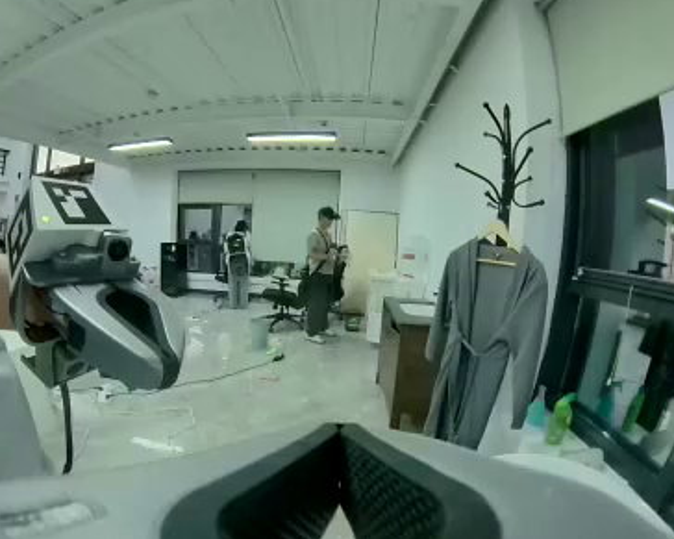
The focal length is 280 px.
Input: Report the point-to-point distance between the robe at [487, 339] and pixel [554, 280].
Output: 0.57 m
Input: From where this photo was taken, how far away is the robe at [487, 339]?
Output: 0.90 m
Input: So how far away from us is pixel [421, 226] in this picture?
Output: 3.14 m
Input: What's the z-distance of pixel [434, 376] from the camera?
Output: 1.49 m
